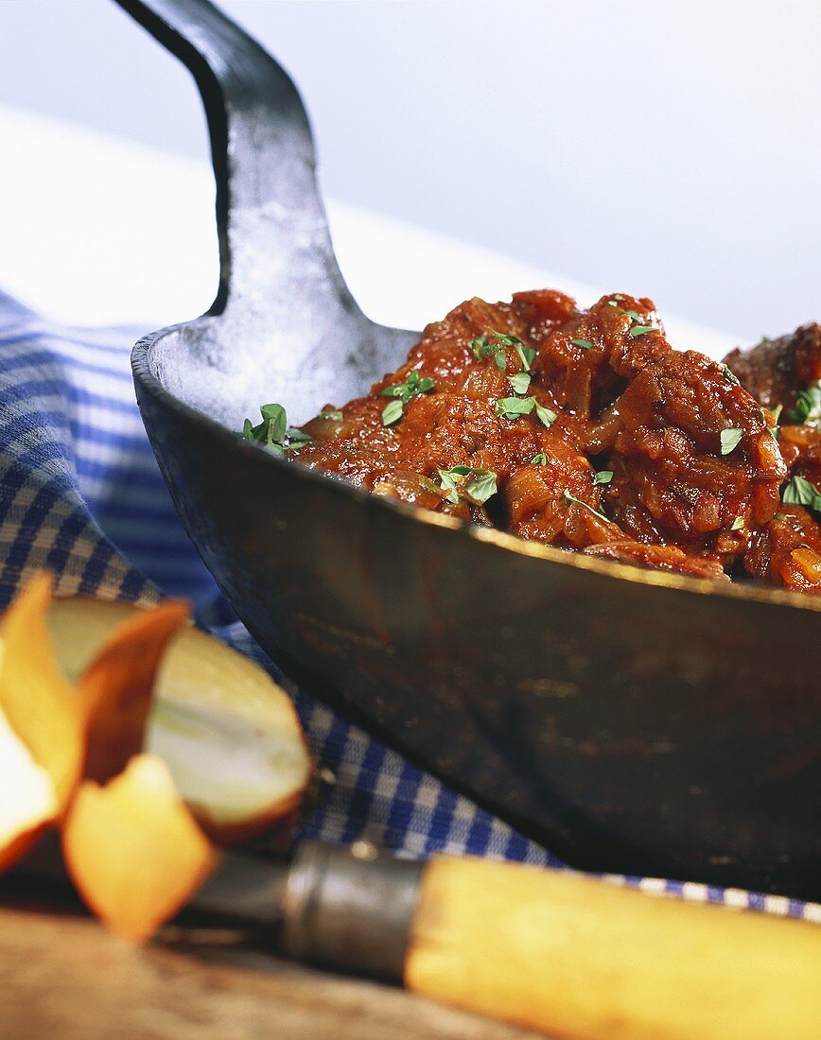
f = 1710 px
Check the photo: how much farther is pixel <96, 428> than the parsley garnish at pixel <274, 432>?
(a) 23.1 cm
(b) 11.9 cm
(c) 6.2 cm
b
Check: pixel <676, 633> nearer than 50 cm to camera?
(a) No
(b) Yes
b
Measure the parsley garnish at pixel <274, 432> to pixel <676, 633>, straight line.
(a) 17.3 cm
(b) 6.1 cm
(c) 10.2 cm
a
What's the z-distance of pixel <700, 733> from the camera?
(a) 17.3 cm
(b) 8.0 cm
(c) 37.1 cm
c
